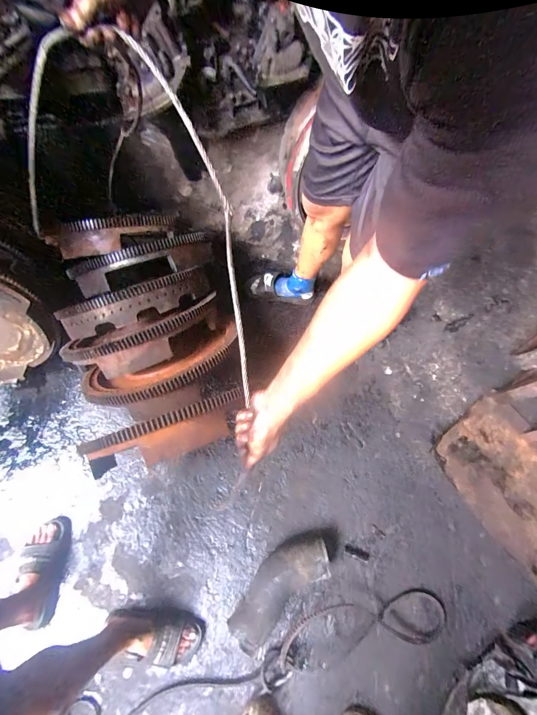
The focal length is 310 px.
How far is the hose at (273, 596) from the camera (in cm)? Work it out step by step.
Edge pixels: (323, 539), (232, 635)
True size ~ 40.2 cm
Apparent size = sqrt((323 - 232)**2 + (635 - 539)**2) = 132 px
Depth = focal length * true size / apparent size = 310 * 40.2 / 132 = 94.4 cm
